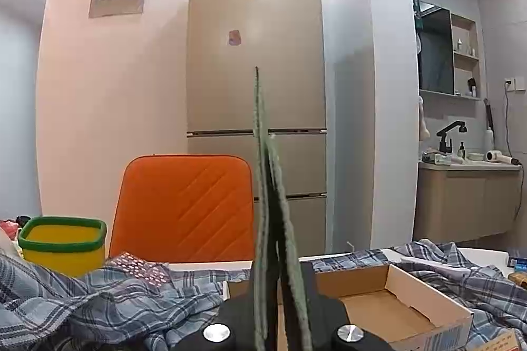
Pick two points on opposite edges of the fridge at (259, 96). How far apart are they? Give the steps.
True size ≈ 51.0 cm
Opposite edges: (187, 98), (324, 95)
Apparent size = √((324 - 187)² + (98 - 95)²) = 137 px
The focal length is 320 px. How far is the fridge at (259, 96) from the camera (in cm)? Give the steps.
Distance = focal length × true size / apparent size = 320 × 51.0 / 137 = 119.1 cm
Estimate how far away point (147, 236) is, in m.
0.74
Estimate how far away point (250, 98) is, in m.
1.14
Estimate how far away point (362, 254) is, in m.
0.59
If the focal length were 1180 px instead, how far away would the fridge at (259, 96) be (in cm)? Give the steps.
Distance = focal length × true size / apparent size = 1180 × 51.0 / 137 = 439.3 cm
